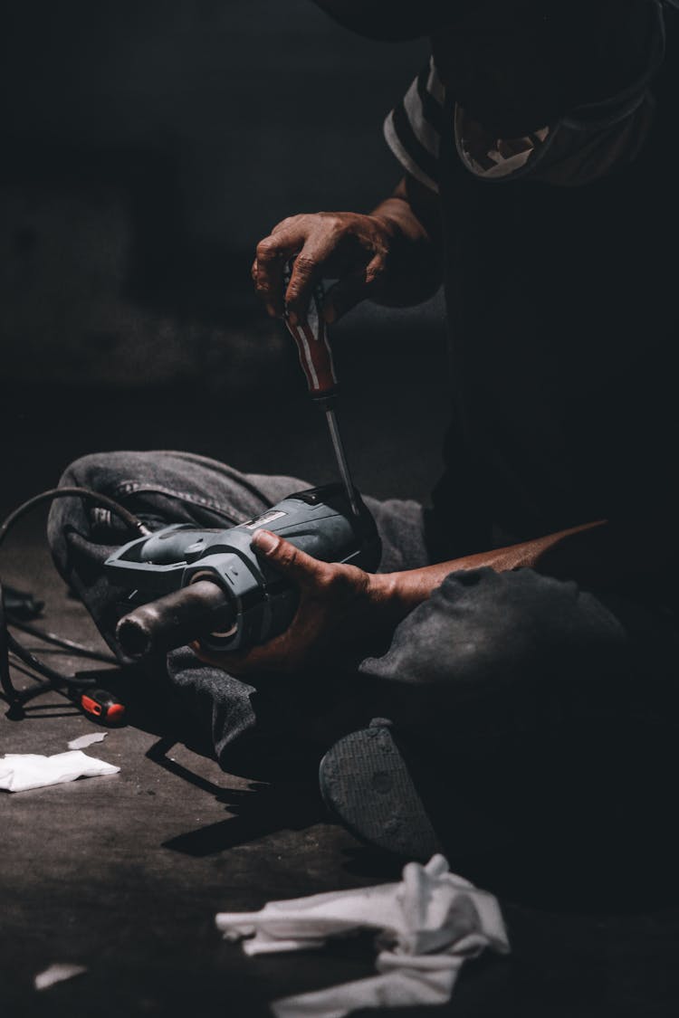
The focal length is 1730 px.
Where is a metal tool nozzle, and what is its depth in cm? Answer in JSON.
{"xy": [175, 619], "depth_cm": 123.3}
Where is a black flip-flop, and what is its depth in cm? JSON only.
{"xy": [377, 794], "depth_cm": 130.2}
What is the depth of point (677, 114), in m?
1.394
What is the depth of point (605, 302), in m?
1.454
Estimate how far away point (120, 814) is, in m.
1.392
